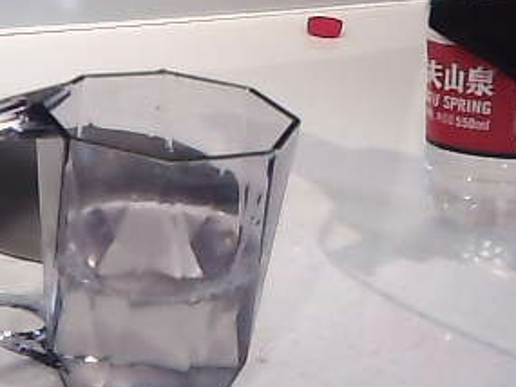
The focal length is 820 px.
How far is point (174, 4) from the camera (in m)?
0.79
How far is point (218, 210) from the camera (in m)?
0.24
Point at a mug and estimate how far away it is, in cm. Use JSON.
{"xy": [140, 250], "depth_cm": 24.4}
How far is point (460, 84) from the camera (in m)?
0.37
